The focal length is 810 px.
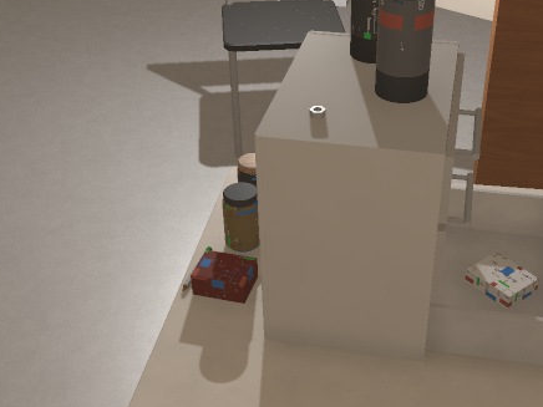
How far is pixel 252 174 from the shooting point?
4.984 ft

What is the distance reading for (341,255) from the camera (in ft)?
3.74

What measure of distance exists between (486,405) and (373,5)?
60.4 centimetres

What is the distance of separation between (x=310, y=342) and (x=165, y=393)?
0.23 metres

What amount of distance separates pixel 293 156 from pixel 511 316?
398 millimetres

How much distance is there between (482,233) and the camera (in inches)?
57.46

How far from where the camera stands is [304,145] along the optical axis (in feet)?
3.46

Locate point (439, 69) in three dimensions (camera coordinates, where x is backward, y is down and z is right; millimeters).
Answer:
(-1222, -205, 255)

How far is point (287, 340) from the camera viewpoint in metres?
1.26

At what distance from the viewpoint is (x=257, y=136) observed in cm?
106.4

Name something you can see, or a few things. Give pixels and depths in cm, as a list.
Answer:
- box [224, 276]: 133.4 cm
- jar [240, 217]: 140.7 cm

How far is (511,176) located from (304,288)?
170.0 cm

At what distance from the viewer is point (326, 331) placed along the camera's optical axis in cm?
122.9

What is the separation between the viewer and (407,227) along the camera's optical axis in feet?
3.57

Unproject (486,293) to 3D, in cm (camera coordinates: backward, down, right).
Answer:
(-131.5, 14.8, 35.3)
